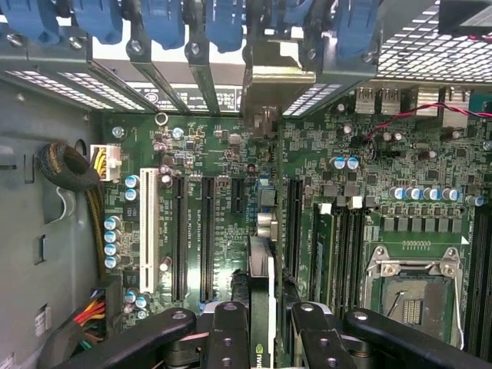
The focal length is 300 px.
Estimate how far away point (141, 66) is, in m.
0.109
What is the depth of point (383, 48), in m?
0.137
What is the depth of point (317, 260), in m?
0.222
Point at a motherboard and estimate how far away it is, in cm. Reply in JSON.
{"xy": [364, 219], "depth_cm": 22.2}
